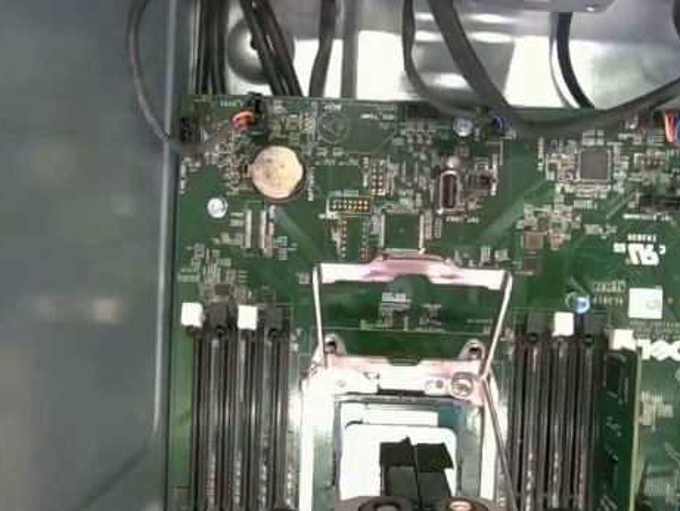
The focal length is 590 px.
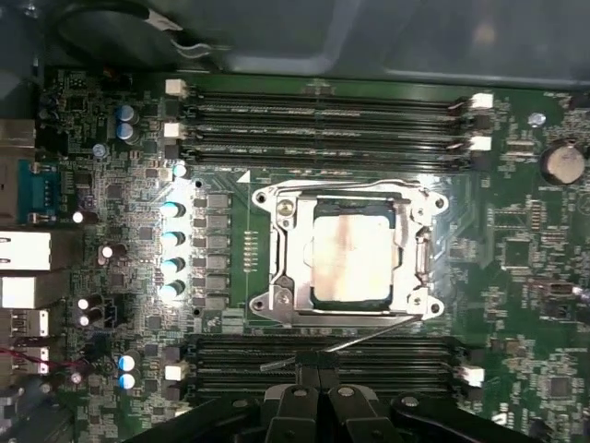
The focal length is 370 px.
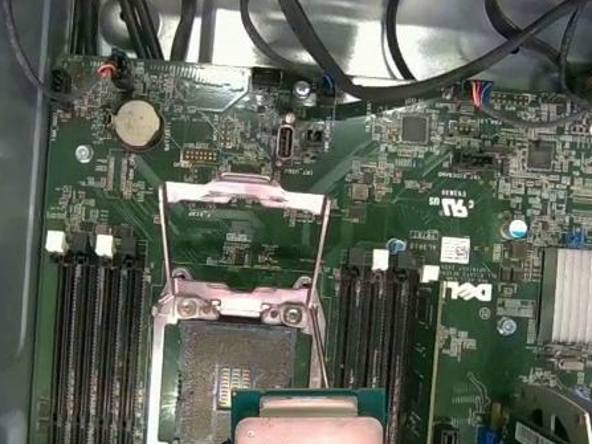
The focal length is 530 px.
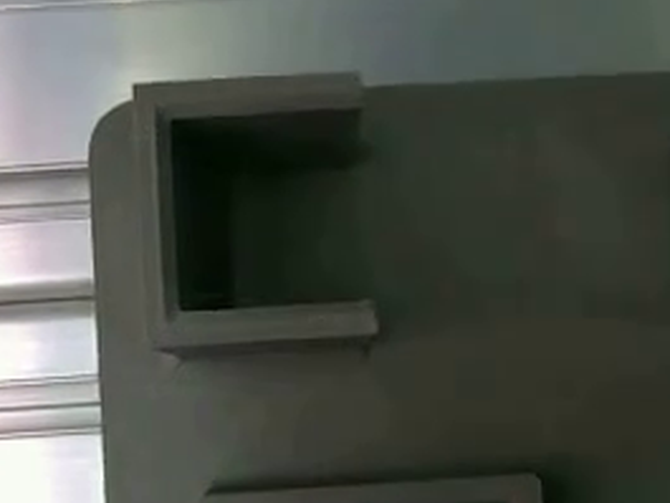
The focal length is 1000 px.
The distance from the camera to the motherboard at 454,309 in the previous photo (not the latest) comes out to 238 mm.
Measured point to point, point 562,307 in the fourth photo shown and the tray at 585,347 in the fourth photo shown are 8 mm apart.
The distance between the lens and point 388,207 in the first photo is 228 mm.
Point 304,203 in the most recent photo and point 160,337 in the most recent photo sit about 51 mm from each other.
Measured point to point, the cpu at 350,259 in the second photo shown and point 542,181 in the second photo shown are 117 mm apart.
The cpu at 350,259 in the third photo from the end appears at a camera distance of 186 mm.
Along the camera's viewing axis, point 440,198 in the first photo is 214 mm out.
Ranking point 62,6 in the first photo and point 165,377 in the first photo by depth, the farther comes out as point 165,377 in the first photo.
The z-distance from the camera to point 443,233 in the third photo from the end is 197 mm.
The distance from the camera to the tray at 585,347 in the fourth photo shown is 181 mm.
